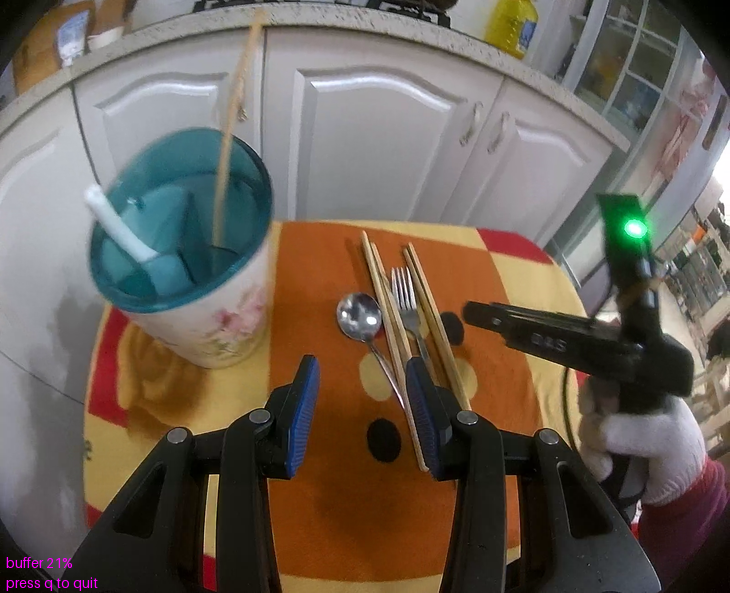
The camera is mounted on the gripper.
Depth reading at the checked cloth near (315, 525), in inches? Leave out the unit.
5.9
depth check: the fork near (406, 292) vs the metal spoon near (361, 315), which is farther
fork
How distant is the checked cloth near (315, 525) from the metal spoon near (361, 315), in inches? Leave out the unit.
6.8
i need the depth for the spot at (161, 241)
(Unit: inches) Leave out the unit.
6.4
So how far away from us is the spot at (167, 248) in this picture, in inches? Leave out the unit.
6.6
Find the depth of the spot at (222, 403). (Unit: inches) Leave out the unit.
7.4
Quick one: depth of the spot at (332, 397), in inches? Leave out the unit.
8.3
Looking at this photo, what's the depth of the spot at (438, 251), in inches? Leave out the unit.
12.7
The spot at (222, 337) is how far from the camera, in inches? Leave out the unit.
6.2
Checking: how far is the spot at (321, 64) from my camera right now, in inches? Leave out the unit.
13.8
